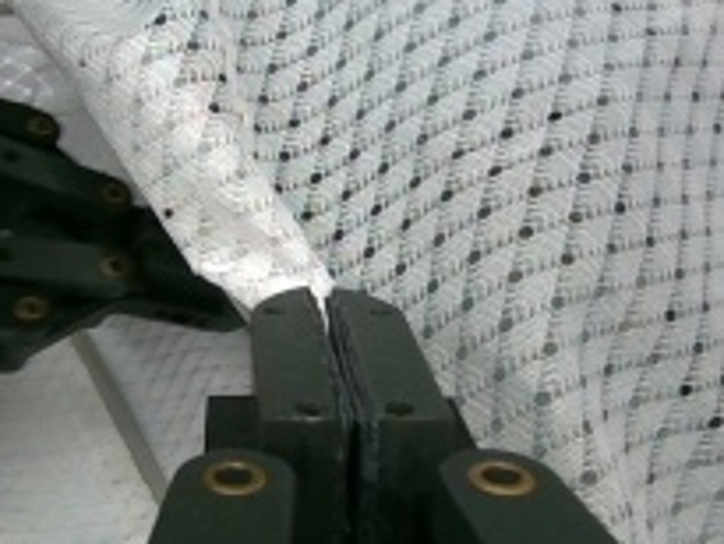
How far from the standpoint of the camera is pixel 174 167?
0.153 m

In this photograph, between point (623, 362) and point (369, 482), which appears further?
point (623, 362)

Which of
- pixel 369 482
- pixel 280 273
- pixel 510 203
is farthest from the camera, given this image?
pixel 510 203

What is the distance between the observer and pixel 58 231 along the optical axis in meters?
0.166

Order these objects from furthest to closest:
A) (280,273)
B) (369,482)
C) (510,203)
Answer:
1. (510,203)
2. (280,273)
3. (369,482)

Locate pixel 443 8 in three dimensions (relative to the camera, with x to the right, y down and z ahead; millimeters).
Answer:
(17, -58, 175)

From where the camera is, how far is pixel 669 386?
178 mm

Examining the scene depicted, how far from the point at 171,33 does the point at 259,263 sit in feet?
0.168

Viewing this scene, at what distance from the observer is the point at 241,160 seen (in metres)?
0.154

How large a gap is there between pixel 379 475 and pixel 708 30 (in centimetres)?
15.1

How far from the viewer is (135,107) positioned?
0.498 ft

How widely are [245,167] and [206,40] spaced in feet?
0.098

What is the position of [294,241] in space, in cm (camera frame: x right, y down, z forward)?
(-1.3, -0.6, 14.7)

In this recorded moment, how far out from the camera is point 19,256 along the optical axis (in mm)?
146

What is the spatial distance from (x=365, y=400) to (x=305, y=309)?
3.0 cm

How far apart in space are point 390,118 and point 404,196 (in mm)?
17

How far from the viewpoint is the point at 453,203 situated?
0.555ft

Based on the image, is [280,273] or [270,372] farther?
[280,273]

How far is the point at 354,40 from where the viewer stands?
17.3cm

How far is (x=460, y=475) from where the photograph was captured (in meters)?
0.073

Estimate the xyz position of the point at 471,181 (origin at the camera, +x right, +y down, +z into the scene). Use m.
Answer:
(0.023, -0.019, 0.170)

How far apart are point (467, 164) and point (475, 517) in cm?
11.4

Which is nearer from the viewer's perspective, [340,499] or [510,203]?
[340,499]
